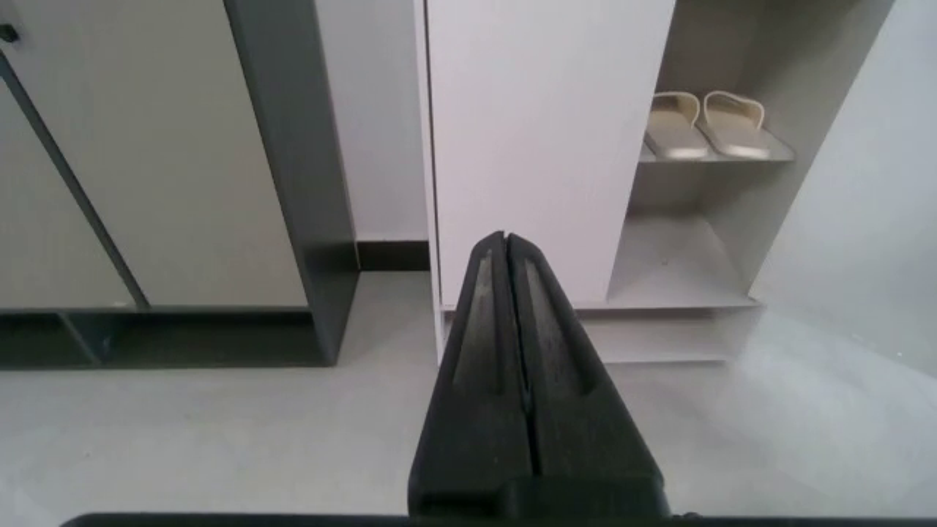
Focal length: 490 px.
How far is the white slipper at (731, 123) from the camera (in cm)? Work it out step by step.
True size ≈ 8.0 cm
Opposite edges: (703, 118), (763, 130)
Size in pixels = sqrt((763 - 703)^2 + (130 - 118)^2) = 61 px
Distance from the camera = focal length * true size / size in pixels = 490 * 8.0 / 61 = 64.3 cm
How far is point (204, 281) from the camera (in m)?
0.68
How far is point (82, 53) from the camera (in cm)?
48.8
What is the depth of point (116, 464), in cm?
69.5
